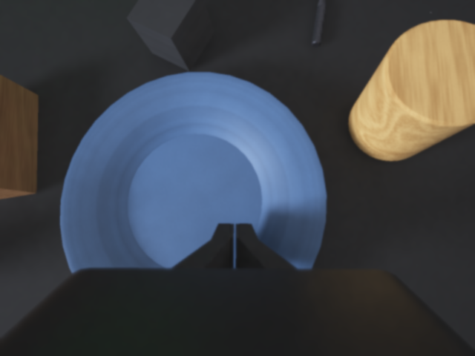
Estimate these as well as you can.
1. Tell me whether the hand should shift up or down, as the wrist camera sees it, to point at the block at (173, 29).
Up.
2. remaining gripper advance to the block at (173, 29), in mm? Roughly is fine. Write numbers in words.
Twenty-nine millimetres.
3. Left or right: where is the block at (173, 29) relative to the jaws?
Left.
